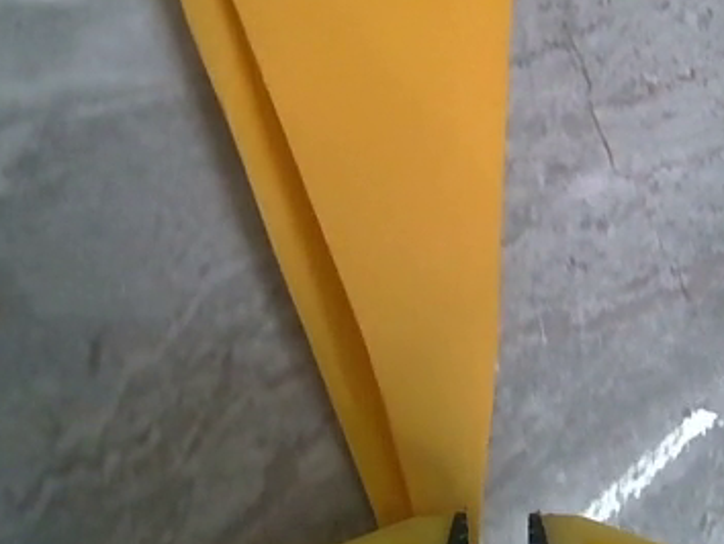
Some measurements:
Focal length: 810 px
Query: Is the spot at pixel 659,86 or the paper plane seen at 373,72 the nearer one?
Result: paper plane seen at 373,72
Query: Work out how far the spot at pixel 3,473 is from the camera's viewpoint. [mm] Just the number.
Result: 76
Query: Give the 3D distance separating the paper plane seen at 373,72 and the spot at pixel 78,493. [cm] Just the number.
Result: 4.8
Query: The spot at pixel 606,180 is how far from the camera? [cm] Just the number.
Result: 10.4
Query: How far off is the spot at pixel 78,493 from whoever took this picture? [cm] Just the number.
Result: 8.0
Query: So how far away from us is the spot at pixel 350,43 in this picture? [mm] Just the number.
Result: 75
